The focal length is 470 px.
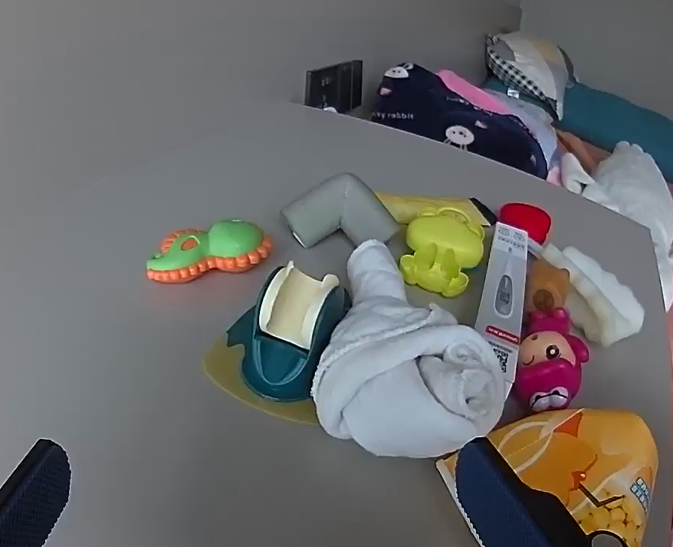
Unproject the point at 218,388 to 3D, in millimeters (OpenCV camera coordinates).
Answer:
(-58, 56, 222)

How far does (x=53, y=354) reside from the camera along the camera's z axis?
22.2 cm

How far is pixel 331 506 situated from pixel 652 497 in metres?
0.181

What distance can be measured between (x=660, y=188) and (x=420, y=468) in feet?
4.086

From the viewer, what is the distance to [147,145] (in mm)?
432

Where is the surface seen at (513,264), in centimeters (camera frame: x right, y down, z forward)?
(11.8, -0.8, 30.1)

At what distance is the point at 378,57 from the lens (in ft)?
2.734

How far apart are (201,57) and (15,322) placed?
1.122 feet

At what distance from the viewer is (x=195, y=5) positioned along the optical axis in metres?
0.411

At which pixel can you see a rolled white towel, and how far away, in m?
(405,364), 0.185 m

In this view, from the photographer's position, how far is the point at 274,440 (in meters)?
0.203

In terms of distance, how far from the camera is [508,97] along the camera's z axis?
1.713 metres

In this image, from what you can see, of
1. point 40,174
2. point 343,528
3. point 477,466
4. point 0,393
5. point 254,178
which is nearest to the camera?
point 477,466

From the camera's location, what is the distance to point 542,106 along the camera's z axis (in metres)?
1.756

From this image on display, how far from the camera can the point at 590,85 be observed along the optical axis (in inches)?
99.43

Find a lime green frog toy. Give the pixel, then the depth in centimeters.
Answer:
[440, 249], 31.2 centimeters

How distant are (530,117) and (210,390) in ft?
4.078

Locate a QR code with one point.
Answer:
[502, 357]

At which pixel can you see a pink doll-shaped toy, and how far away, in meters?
[551, 364], 0.217 meters

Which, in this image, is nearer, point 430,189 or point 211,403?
point 211,403

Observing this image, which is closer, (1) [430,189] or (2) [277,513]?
(2) [277,513]
